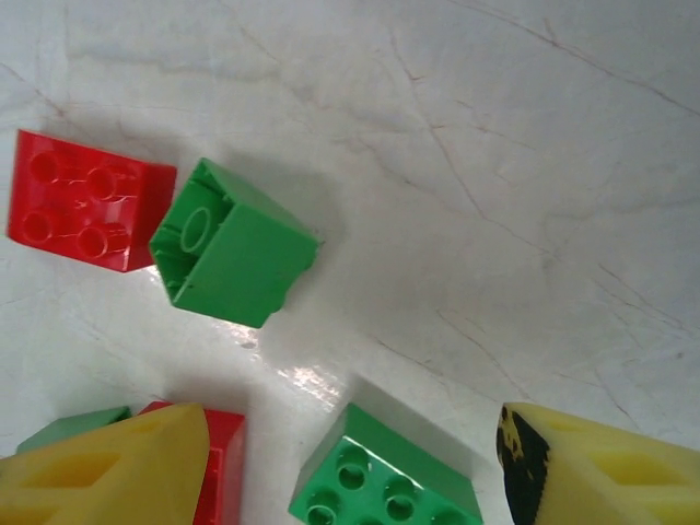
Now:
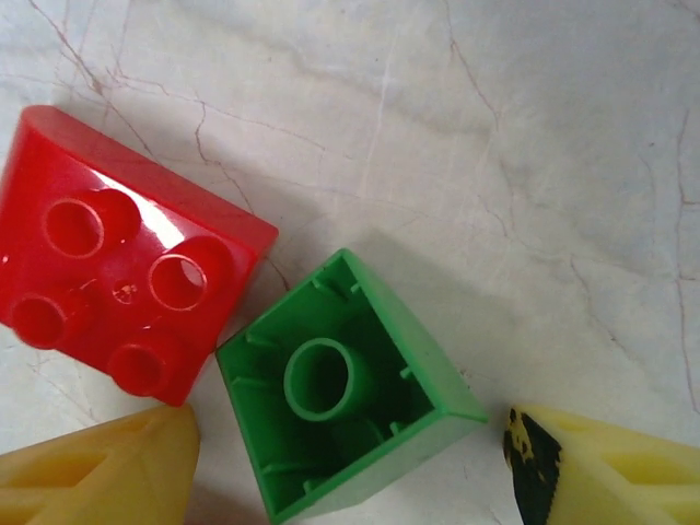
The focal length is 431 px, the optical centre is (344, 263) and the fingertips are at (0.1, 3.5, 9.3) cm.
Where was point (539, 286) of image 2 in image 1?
[344, 158]
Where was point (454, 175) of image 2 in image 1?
[267, 104]
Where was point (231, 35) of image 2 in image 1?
[124, 63]
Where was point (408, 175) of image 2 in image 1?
[241, 112]
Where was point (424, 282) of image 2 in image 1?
[272, 176]
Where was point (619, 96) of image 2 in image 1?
[346, 29]
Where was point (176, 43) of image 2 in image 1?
[96, 76]
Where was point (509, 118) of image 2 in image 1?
[287, 61]
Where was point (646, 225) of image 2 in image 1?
[395, 100]
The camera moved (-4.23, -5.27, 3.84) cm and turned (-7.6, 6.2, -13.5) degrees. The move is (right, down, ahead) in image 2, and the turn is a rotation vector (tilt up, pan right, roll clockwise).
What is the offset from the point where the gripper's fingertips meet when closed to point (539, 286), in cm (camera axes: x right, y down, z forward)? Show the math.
Same point in image 1: (344, 158)
Lens distortion: small
Corrected for the turn = (344, 158) rotated by (7.6, -6.2, 13.5) degrees = (329, 93)
Shift in x = 329 - 539 = -210 px
Pixels from centre = 329 - 344 = -15 px
Depth = (focal length * move right - pixels from centre * move ahead) / shift = (431 * (-4.23) - (-15) * 3.84) / (-210) = (-1823.13 - (-57.6)) / (-210) = -1765.53 / (-210) = 8.4 cm
Right of the camera = (x - centre x) * depth / focal length = (539 - 344) * 8.4 / 431 = 3.8 cm
Down from the camera = (y - centre y) * depth / focal length = (286 - 263) * 8.4 / 431 = 0.4 cm
Offset = (right, down, depth) - fingertips = (3.8, 0.4, 8.4) - (0.1, 3.5, 9.3) = (3.7, -3.1, -0.9) cm
Would the fingertips close on that exact spot? no
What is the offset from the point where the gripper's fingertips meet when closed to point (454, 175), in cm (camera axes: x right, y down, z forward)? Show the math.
Same point in image 1: (267, 104)
Lens distortion: small
Corrected for the turn = (267, 104) rotated by (7.6, -6.2, 13.5) degrees = (262, 10)
Shift in x = 262 - 454 = -192 px
Pixels from centre = 262 - 344 = -82 px
Depth = (focal length * move right - pixels from centre * move ahead) / shift = (431 * (-4.23) - (-82) * 3.84) / (-192) = (-1823.13 - (-314.88)) / (-192) = -1508.25 / (-192) = 7.9 cm
Right of the camera = (x - centre x) * depth / focal length = (454 - 344) * 7.9 / 431 = 2.0 cm
Down from the camera = (y - centre y) * depth / focal length = (175 - 263) * 7.9 / 431 = -1.6 cm
Offset = (right, down, depth) - fingertips = (2.0, -1.6, 7.9) - (0.1, 3.5, 9.3) = (1.9, -5.1, -1.4) cm
Would the fingertips close on that exact spot? no
